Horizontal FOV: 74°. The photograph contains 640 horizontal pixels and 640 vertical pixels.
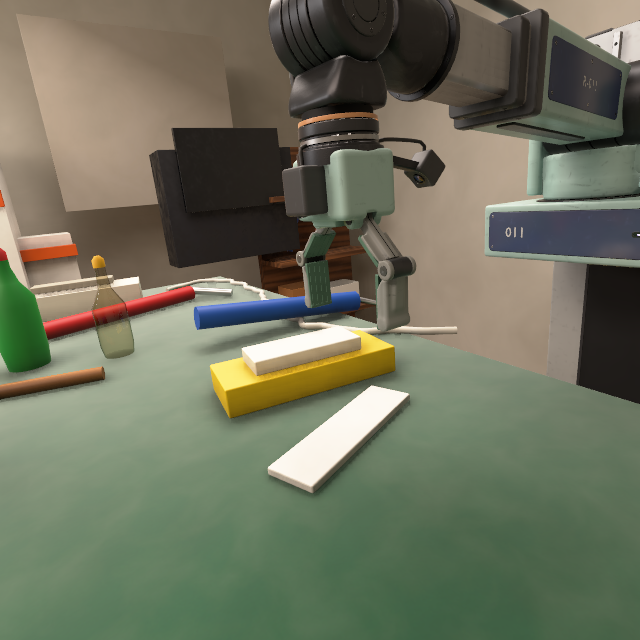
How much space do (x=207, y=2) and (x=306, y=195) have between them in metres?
3.15

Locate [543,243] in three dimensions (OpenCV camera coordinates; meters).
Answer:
(0.355, -0.121, 0.667)

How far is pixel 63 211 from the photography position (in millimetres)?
2483

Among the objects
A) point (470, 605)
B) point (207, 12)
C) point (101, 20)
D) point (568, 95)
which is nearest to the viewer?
point (470, 605)

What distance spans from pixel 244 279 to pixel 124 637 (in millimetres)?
3020

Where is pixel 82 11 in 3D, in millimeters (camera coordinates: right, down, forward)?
(-1330, -1728, 2354)

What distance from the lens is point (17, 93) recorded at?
2271 mm

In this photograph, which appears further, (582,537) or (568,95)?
(568,95)

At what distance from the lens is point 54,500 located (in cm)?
35.6

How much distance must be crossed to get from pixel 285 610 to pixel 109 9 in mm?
3158

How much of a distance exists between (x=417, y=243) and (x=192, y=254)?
4.418 ft

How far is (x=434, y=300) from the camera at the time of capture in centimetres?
259.1

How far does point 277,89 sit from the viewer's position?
303.8 centimetres

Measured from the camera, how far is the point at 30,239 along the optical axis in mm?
1853

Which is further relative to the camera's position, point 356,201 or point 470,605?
point 356,201

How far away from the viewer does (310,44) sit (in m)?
0.29

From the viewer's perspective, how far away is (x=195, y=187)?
202.7 cm

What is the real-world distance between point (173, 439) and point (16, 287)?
1.396 ft

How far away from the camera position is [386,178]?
32.1 cm

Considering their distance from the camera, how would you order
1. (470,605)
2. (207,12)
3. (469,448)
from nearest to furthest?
(470,605) → (469,448) → (207,12)

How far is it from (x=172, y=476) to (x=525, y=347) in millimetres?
2120

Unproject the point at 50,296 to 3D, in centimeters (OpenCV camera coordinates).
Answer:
(-63.5, -5.5, 99.0)

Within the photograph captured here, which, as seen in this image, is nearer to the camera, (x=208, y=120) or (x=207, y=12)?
(x=208, y=120)
